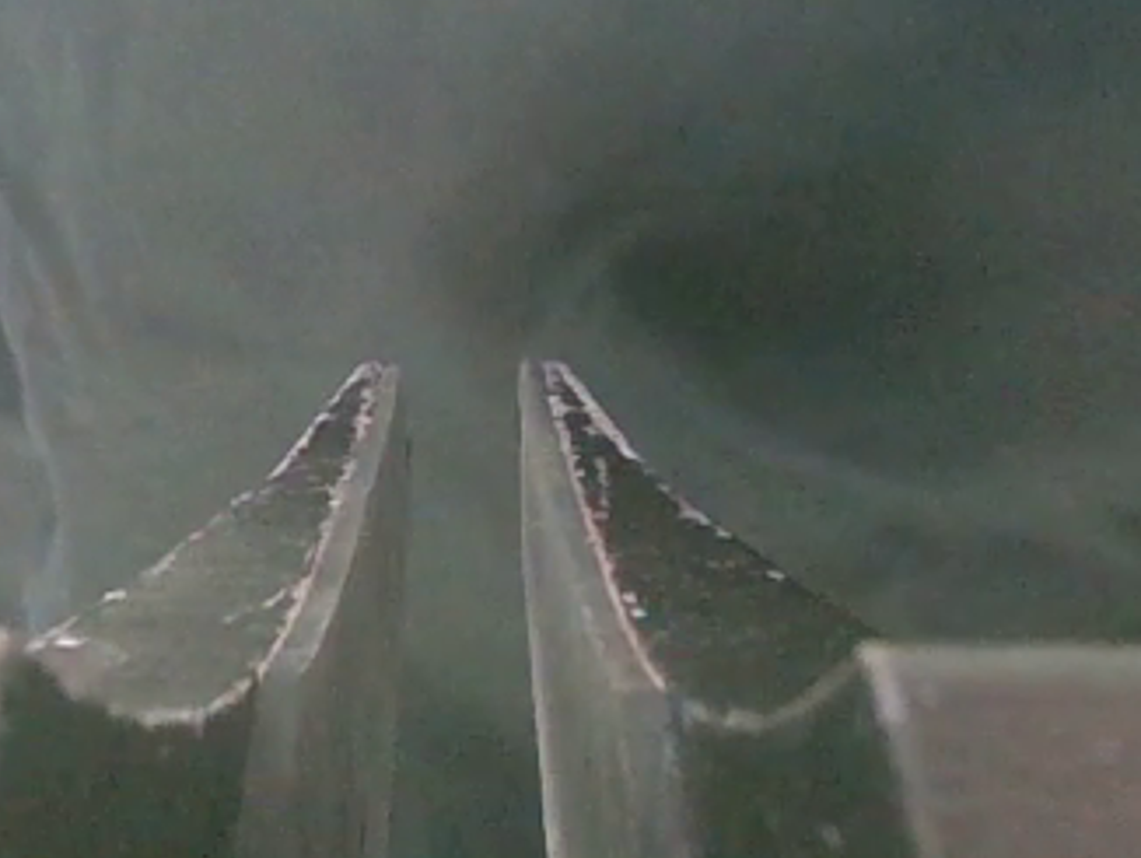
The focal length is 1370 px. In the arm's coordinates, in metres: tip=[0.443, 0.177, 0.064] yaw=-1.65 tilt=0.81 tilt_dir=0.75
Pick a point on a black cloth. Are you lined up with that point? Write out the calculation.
Black cloth: pixel (1023, 141)
Spot straight below the gripper: (559, 330)
Gap right in the picture ≈ 0.048 m
Gap up in the picture ≈ 0.031 m
Picture right, in the arm's axes = (cos(yaw), sin(yaw)) = (cos(-1.65), sin(-1.65)) = (-0.079, -0.997)
Picture up, in the arm's axes = (-sin(yaw), cos(yaw)) = (0.997, -0.079)
Move = gap right · picture right + gap up · picture up = 0.048 · (-0.079, -0.997) + 0.031 · (0.997, -0.079) = (0.027, -0.050) m
Target = tip + move = (0.443, 0.177) + (0.027, -0.050) = (0.470, 0.127) m
Distance to move = √(0.027² + (-0.050)²) = 0.057 m
Lined up (within 0.02 m)? 0.057 ≥ 0.02, so no
